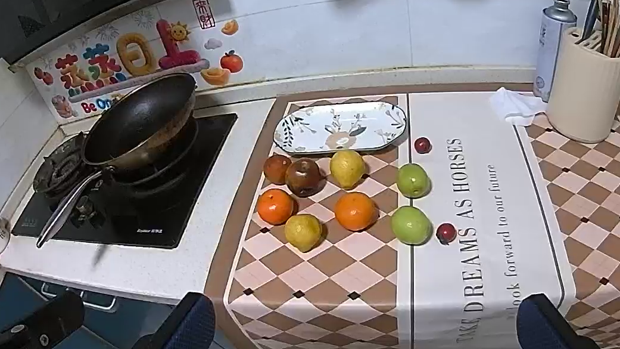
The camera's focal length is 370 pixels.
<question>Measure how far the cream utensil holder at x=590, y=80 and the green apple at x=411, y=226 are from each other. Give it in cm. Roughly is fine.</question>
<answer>43 cm</answer>
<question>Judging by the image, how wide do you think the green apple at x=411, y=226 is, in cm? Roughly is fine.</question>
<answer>7 cm</answer>
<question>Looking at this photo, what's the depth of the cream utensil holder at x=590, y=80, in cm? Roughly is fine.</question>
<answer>57 cm</answer>
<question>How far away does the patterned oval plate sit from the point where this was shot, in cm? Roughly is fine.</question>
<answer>76 cm</answer>
